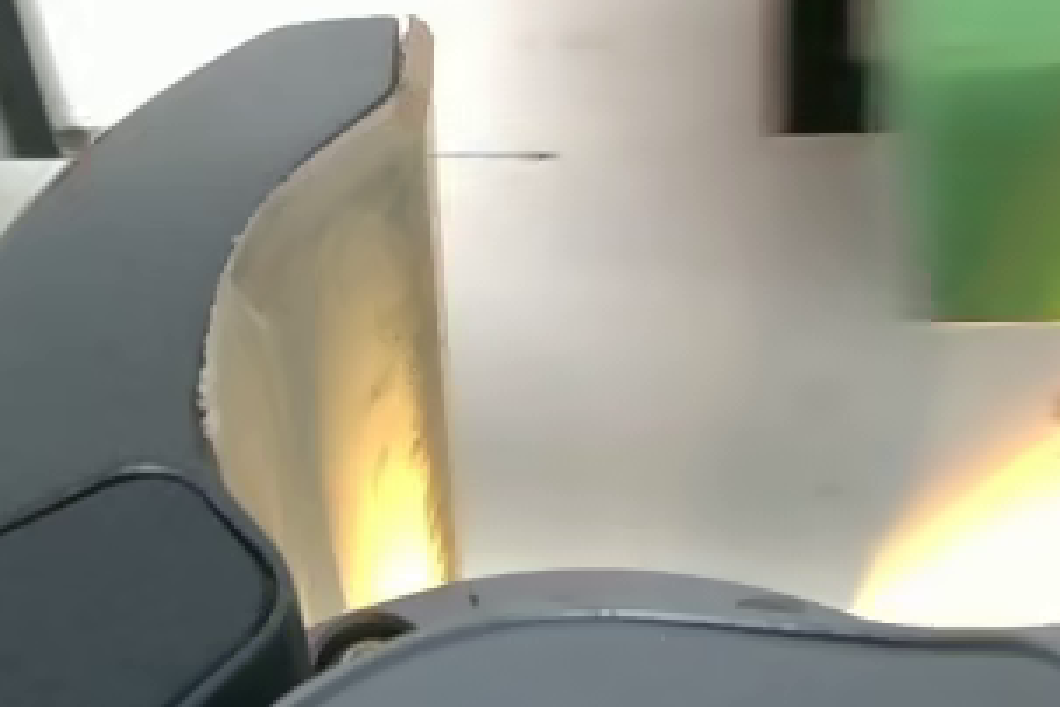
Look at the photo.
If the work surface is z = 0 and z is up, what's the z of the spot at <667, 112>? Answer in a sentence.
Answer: Its height is 0.0 cm.
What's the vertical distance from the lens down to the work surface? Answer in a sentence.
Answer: The camera is at 27.6 cm.
